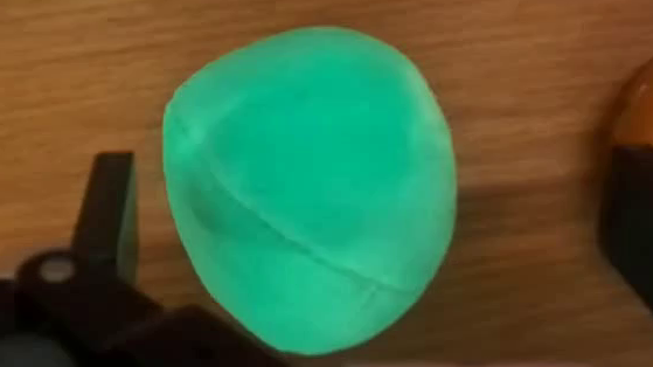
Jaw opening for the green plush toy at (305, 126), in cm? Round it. 6 cm
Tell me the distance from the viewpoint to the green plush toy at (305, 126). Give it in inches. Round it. 7 in
